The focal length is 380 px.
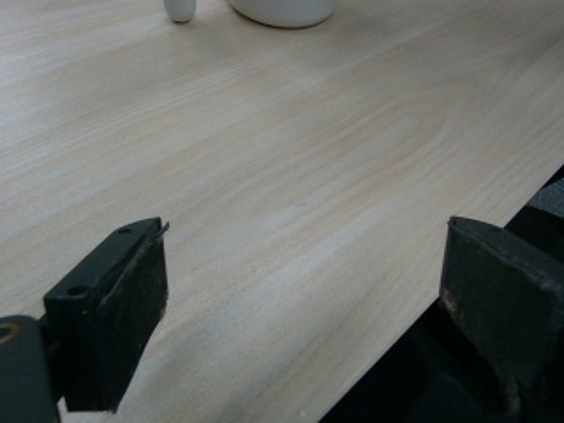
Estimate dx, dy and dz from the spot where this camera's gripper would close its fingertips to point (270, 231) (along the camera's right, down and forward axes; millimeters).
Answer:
(-12, 0, 29)

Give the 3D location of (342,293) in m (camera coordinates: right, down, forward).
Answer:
(0.021, 0.028, 0.132)

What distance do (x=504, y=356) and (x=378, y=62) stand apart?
18.2 cm

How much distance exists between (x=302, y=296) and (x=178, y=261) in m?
0.044

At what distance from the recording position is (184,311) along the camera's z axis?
4.76 inches

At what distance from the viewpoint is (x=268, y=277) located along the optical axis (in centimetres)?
13.2

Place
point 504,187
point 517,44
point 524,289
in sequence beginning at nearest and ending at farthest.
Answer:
point 524,289, point 504,187, point 517,44

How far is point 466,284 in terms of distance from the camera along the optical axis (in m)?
0.085

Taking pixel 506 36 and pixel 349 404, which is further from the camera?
pixel 506 36

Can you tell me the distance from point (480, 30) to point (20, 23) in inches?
10.86

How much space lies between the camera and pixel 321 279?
134 millimetres

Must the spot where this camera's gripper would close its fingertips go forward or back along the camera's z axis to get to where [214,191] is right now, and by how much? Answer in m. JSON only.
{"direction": "forward", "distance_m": 0.036}

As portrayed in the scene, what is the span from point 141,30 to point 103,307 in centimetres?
18.8

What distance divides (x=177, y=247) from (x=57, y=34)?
5.78 inches

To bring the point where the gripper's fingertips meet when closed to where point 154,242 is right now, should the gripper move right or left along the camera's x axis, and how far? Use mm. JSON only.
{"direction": "left", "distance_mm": 37}

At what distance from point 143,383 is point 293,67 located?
0.539ft

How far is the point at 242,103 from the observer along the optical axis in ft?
0.598

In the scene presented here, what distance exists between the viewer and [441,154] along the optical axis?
0.587 feet

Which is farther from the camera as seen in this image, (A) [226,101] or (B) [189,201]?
(A) [226,101]

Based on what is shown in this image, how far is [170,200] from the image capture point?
0.474ft

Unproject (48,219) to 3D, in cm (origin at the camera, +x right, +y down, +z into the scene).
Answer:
(-8.3, 0.3, 13.3)

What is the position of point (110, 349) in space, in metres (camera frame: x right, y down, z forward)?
(-0.031, 0.025, 0.068)

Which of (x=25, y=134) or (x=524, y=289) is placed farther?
(x=25, y=134)

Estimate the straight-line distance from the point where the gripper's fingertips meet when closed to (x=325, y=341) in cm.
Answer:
3.5

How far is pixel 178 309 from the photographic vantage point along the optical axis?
4.77 inches

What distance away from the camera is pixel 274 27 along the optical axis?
22.5 cm

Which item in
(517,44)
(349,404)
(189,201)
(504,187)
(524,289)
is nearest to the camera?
(524,289)
